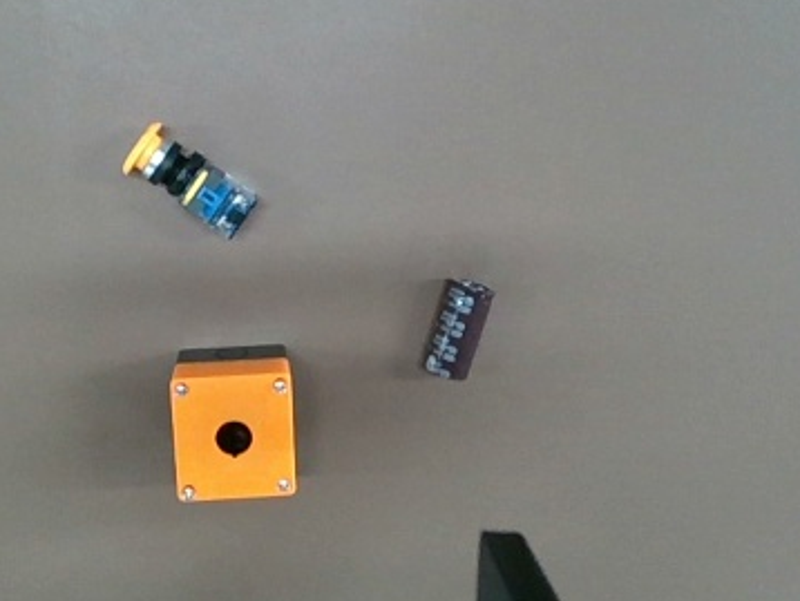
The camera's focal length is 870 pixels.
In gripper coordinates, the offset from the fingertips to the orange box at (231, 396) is 2.0 cm to the left, 7.5 cm down and 34.4 cm forward.
